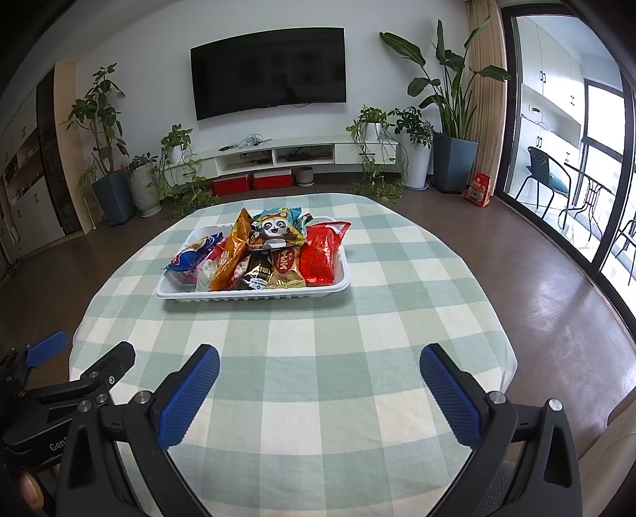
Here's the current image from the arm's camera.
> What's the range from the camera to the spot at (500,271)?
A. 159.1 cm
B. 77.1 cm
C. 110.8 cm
C
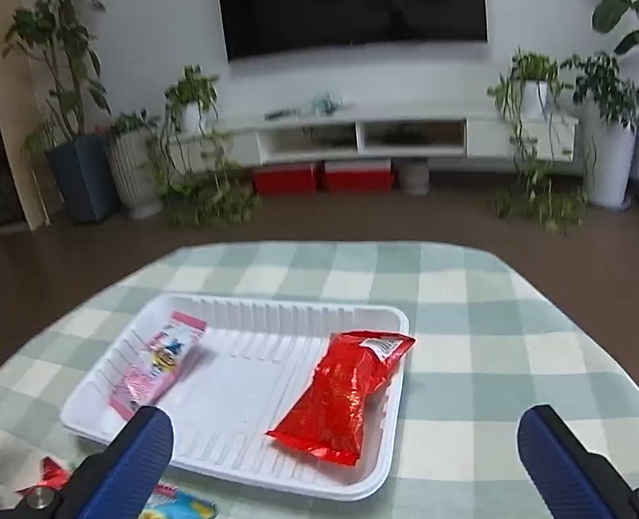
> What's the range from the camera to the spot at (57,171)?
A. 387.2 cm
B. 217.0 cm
B
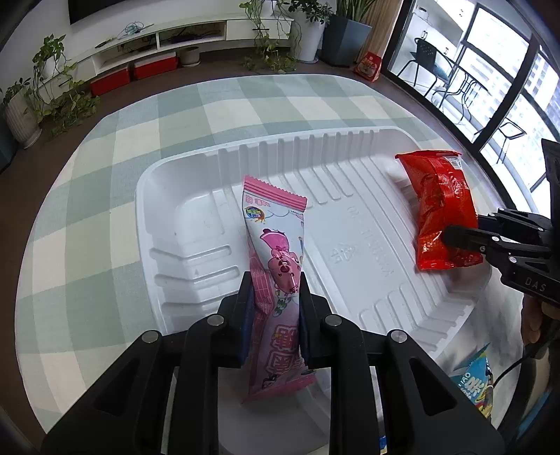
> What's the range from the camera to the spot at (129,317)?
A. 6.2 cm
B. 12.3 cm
B
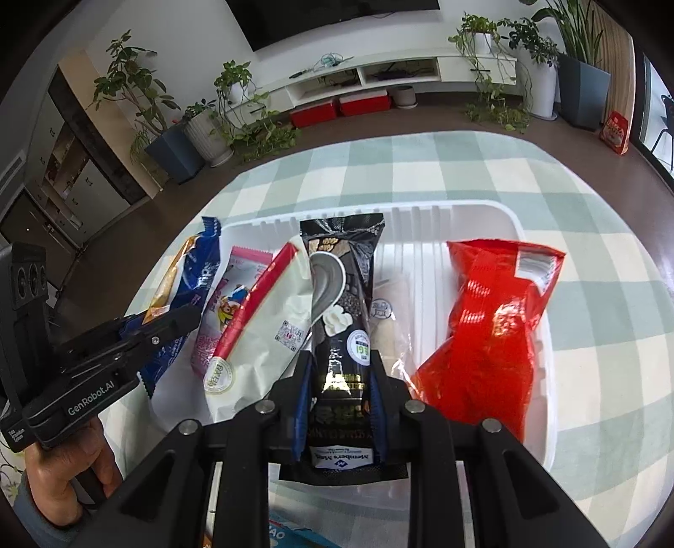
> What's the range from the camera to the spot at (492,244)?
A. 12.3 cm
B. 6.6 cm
A
